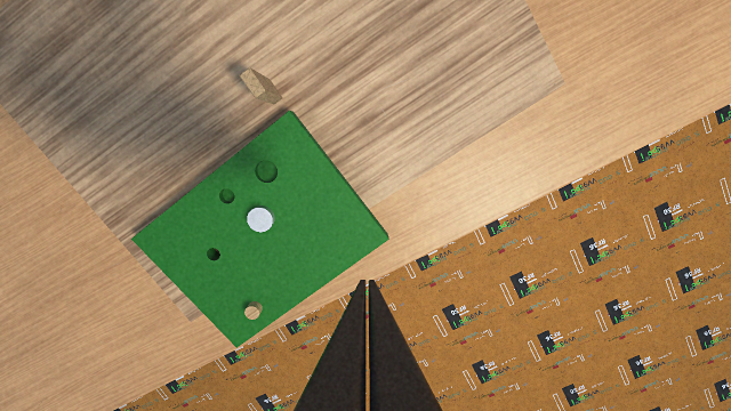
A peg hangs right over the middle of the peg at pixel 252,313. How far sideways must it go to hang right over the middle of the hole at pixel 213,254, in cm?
about 6 cm
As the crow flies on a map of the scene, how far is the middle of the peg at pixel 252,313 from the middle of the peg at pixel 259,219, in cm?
about 9 cm
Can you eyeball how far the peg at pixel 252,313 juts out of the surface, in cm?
about 1 cm
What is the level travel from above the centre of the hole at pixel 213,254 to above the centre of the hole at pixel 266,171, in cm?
about 9 cm
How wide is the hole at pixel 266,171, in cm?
about 2 cm
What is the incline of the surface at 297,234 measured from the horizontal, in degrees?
about 0 degrees
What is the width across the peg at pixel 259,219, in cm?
about 2 cm
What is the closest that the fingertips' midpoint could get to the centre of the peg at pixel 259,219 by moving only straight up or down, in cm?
about 9 cm
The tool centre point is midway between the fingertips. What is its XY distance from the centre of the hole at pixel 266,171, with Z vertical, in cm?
about 9 cm
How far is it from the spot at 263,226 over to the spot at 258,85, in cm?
about 11 cm
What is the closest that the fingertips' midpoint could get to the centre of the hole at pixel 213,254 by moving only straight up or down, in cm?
about 14 cm
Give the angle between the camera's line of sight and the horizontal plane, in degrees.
about 77 degrees
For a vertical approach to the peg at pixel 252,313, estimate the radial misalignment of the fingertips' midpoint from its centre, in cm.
about 14 cm
